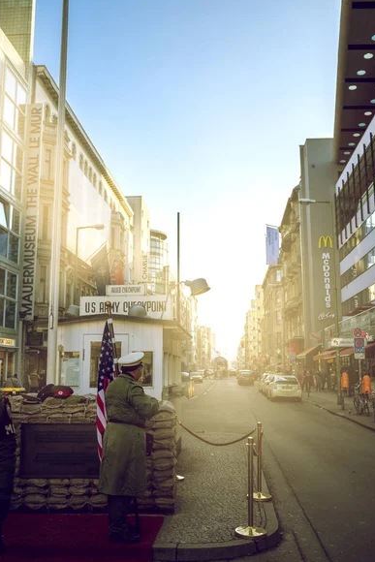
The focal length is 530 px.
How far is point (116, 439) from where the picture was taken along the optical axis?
559cm

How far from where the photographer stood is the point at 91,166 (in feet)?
167

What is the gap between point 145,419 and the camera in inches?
228

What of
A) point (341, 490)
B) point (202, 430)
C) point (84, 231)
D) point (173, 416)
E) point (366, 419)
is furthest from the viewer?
point (84, 231)

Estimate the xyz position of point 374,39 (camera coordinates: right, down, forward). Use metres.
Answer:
(11.29, -14.60, 31.80)

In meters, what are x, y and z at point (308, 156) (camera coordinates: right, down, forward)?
(12.60, -12.96, 54.78)

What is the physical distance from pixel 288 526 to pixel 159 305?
7180 millimetres

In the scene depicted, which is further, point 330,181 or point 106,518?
point 330,181

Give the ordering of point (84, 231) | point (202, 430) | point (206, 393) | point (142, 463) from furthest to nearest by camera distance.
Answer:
1. point (84, 231)
2. point (206, 393)
3. point (202, 430)
4. point (142, 463)

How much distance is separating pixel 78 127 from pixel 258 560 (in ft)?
143

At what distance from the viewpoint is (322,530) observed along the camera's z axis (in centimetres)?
620

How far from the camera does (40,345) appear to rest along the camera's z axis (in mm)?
33193

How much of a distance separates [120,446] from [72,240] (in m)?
38.7

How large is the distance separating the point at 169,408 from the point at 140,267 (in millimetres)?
69574

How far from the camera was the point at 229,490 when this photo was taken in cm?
778

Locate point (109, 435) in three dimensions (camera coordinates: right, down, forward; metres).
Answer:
(-0.83, 1.66, 5.63)

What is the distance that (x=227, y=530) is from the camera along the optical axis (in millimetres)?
5822

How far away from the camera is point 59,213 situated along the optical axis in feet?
44.6

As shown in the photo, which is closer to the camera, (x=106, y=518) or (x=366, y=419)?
(x=106, y=518)

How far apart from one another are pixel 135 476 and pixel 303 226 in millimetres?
51647

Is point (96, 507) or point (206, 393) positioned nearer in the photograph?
point (96, 507)

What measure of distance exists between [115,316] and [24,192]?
2576 centimetres

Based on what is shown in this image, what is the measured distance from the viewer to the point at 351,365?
3700 cm
